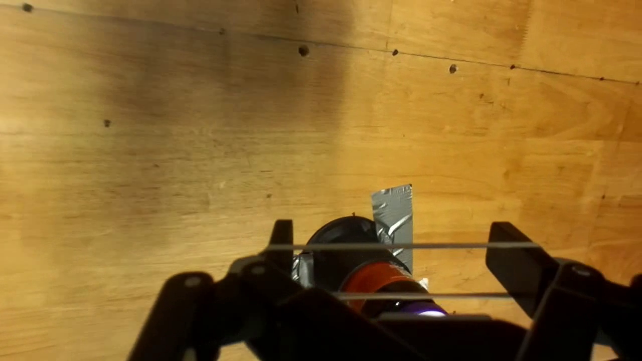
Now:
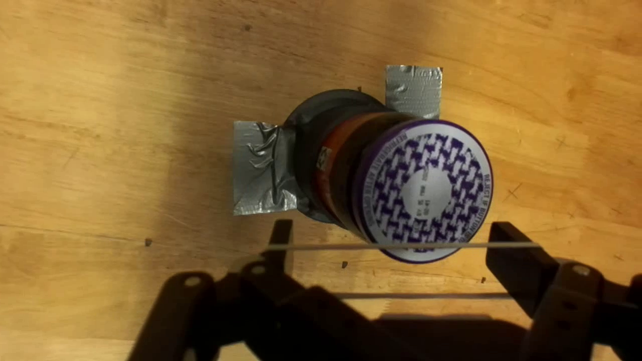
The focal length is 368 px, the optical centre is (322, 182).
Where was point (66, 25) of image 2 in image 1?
[139, 230]
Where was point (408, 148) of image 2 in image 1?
hidden
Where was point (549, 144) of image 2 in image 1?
[493, 212]
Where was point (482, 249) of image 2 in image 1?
[452, 292]
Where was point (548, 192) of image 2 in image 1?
hidden
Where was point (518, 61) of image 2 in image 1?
[465, 163]
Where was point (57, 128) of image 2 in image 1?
[144, 297]
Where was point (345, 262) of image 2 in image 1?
hidden
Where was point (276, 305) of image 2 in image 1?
on the gripper
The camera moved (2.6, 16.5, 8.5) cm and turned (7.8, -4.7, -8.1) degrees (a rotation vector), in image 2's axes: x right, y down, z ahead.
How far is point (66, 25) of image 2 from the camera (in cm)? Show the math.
In image 1: (139, 230)
Lens distortion: small
Without the rotation = (139, 230) rotated by (-7.8, 4.7, 8.1) degrees = (163, 255)
Parallax in y = 255 - 25 = 230 px
Pixels from centre = 255 - 182 = 73 px
Depth = (focal length · move down - pixels from centre · move ahead) / parallax = (368 · 16.5 - 73 · 8.5) / 230 = (6072 - 620.5) / 230 = 5451.5 / 230 = 23.7 cm
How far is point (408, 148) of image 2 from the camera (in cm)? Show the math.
In image 1: hidden, so can't triangulate
Estimated depth ≈ 15.7 cm
